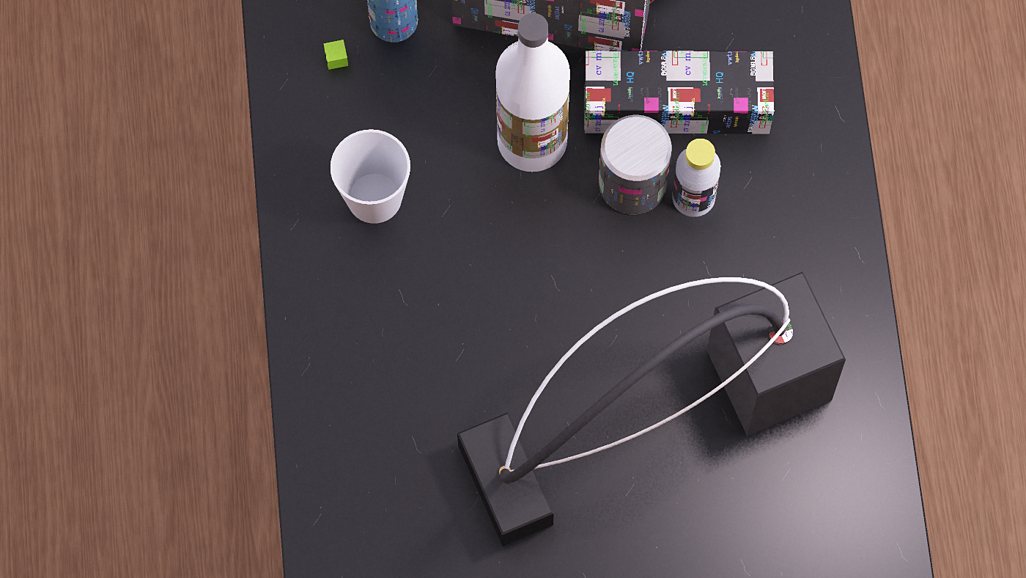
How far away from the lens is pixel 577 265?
3.21m

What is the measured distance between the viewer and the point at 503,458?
10.114ft

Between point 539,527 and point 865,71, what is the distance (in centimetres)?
112.2

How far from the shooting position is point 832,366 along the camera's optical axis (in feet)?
9.91

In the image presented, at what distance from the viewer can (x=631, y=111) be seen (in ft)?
10.48

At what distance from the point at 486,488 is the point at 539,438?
10.2 centimetres

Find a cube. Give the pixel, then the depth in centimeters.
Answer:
(336, 54), 326.0 centimeters

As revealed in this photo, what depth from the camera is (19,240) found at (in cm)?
390.6

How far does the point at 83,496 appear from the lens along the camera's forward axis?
12.451ft

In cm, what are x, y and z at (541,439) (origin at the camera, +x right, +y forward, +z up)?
(3.0, 314.3, -15.8)

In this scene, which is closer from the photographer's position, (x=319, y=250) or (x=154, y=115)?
(x=319, y=250)

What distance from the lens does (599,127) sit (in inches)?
127.41

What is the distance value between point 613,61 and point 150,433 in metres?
0.94

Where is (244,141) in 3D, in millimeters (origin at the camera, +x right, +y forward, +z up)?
(-354, 3949, 194)

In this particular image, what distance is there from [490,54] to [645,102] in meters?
0.20

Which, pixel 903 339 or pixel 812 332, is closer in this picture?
pixel 812 332

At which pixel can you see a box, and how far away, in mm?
(681, 90), 3198 mm

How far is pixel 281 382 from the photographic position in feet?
10.38

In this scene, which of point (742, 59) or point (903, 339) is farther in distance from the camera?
point (903, 339)
